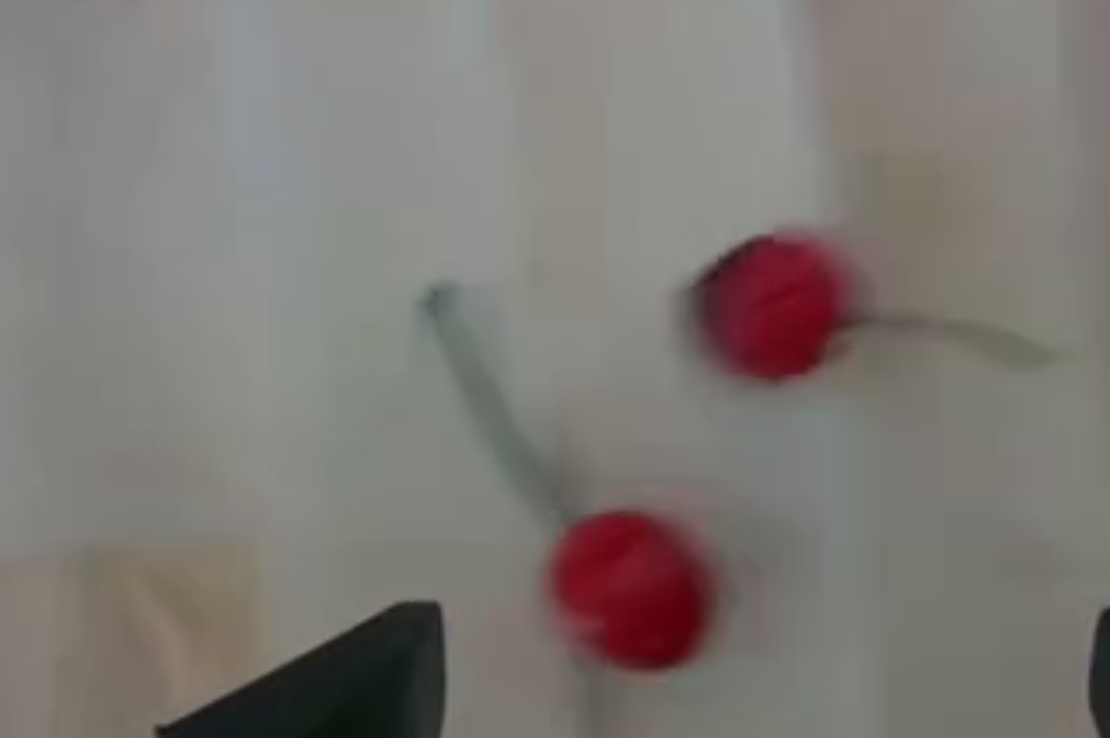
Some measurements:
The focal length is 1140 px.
Distance of the red berry located at (628,571) from the lens?
A: 25.3 cm
B: 9.4 cm
C: 5.7 cm
D: 15.4 cm
D
Is the breadth of the red berry located at (628,571) smaller than 1 cm?
A: No
B: Yes
A
